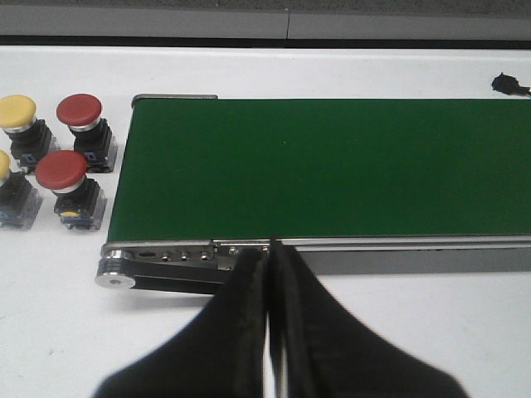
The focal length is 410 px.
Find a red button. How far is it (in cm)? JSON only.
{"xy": [78, 109], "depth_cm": 37.0}
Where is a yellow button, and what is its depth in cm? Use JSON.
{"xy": [17, 108], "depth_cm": 36.8}
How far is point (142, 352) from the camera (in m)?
0.32
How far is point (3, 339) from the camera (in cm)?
32.2
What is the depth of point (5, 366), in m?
0.31
